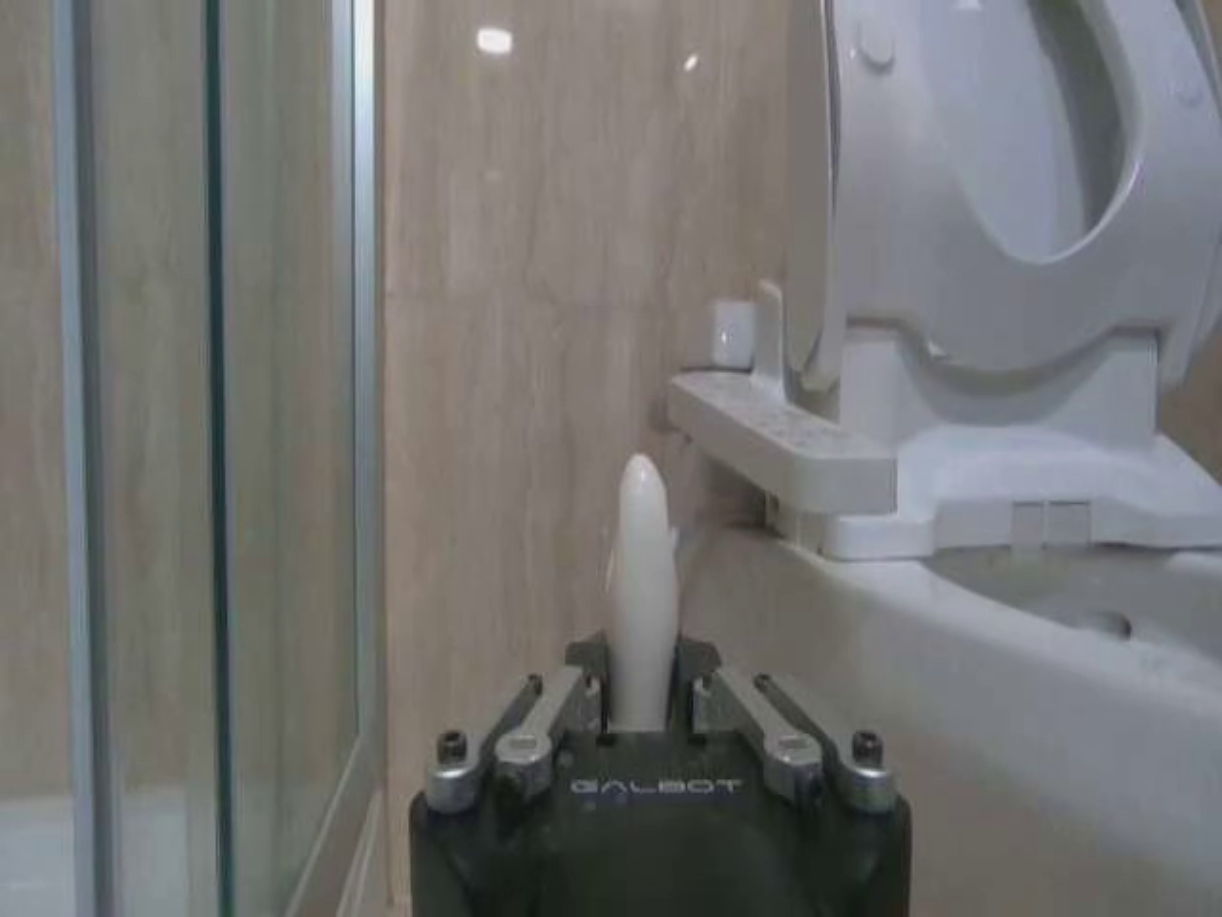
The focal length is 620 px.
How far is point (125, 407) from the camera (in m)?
0.296
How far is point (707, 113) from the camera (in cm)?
84.3
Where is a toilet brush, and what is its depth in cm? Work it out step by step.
Pixel: (642, 593)
Opposite edges: (608, 593), (678, 593)
Size in pixels = 678 - 608 = 70 px
Actual size ~ 2.1 cm
Depth = focal length * actual size / size in pixels = 620 * 2.1 / 70 = 18.6 cm
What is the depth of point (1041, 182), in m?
0.579
